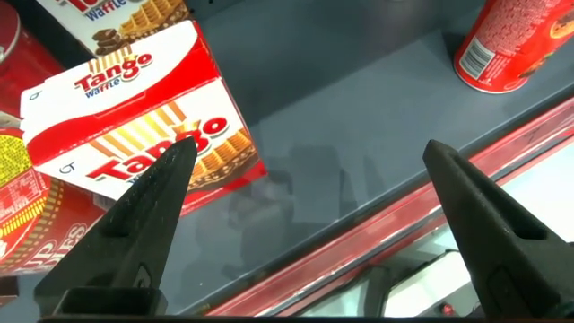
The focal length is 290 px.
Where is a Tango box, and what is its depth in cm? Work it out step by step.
Position in the image: (134, 117)
Edges: (41, 172), (229, 91)
Apparent size = sqrt((229 - 41)^2 + (172 - 91)^2) = 205 px
Real size: about 9.9 cm
Distance = focal length * real size / apparent size = 290 * 9.9 / 205 = 14.0 cm
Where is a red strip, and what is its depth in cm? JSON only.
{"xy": [387, 222], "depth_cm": 25.8}
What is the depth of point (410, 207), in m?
0.26
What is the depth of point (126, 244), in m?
0.08
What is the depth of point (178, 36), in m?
0.15
